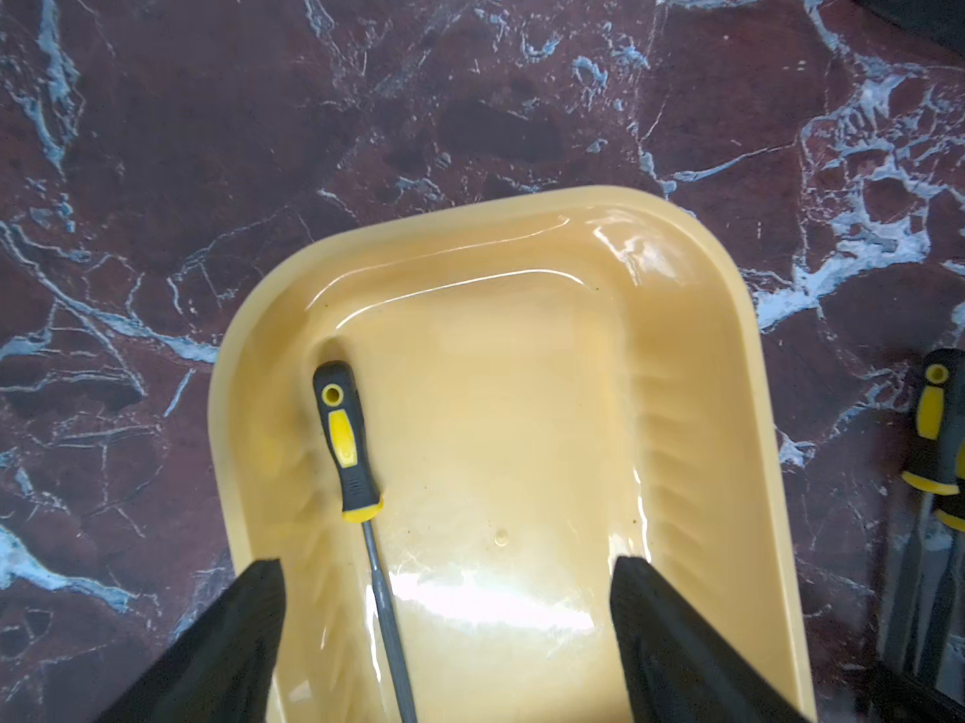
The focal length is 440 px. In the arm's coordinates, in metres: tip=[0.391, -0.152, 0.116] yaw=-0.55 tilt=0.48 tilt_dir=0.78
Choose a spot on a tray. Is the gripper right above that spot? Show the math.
Tray: pixel (542, 326)
Where the gripper would land: (420, 449)
Gap right in the image ≈ 0.052 m
Gap up in the image ≈ 0.049 m
Image right, in the arm's axes = (cos(yaw), sin(yaw)) = (cos(-0.55), sin(-0.55)) = (0.853, -0.523)
Image up, in the arm's axes = (-sin(yaw), cos(yaw)) = (0.523, 0.853)
Move = gap right × image right + gap up × image up = 0.052 × (0.853, -0.523) + 0.049 × (0.523, 0.853) = (0.070, 0.015) m
Target = tip + move = (0.391, -0.152) + (0.070, 0.015) = (0.461, -0.137) m
Distance to move = √(0.070² + 0.015²) = 0.072 m
Lined up (within 0.02 m)? 0.072 ≥ 0.02, so no
